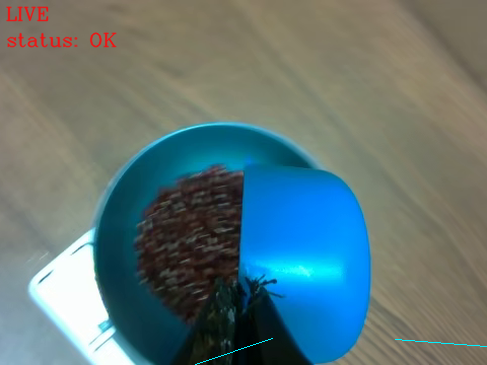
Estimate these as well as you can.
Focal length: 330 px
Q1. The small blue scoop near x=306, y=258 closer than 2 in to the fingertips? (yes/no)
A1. yes

